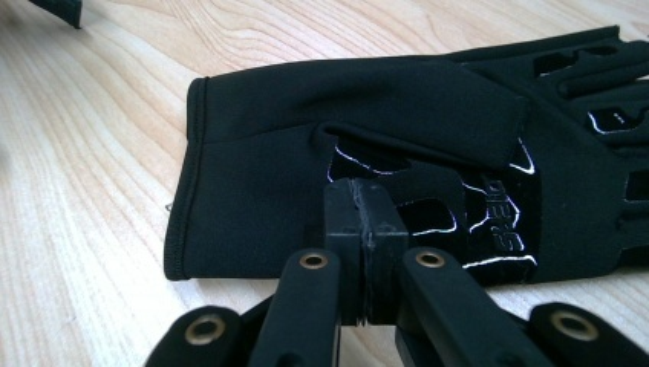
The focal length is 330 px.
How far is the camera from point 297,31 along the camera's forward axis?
0.170 metres

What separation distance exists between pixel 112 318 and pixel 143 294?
11 millimetres

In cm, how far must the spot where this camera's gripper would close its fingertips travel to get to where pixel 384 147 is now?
2.2

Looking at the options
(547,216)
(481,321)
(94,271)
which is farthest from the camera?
(94,271)

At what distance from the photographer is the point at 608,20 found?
15.9 centimetres

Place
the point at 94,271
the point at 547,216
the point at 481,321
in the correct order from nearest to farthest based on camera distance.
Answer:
the point at 481,321 → the point at 547,216 → the point at 94,271

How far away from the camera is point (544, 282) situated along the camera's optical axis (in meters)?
0.087

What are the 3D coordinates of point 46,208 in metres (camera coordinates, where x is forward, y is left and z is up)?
(0.129, 0.109, -0.010)

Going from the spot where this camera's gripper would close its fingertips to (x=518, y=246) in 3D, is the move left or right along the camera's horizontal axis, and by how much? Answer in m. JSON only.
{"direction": "right", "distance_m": 0.044}

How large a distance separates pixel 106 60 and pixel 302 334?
18.4 centimetres

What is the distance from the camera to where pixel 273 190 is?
0.105 meters

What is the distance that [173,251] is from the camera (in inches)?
4.42

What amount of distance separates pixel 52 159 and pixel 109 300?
0.073 meters

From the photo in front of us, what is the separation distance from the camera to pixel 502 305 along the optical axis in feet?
0.282

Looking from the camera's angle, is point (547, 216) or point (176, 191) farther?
point (176, 191)

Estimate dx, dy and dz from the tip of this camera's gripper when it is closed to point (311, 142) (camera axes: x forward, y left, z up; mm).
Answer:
(5, 13, 21)

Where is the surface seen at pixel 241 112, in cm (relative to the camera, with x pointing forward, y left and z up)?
(13.1, 3.3, 2.8)

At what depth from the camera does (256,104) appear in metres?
0.131

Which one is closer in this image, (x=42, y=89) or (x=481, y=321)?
(x=481, y=321)

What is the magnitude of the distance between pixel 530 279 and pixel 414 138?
54 mm

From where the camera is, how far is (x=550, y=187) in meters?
0.096

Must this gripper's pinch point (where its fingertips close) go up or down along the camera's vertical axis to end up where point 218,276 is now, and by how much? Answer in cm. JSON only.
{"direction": "down", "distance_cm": 2.1}

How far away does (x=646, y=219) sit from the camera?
0.090 metres

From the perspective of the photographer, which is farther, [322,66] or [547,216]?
[322,66]

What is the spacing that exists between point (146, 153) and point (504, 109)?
5.47 inches

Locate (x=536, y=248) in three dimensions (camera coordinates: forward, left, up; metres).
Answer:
(0.089, -0.057, -0.018)

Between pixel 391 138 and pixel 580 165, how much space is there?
0.057 metres
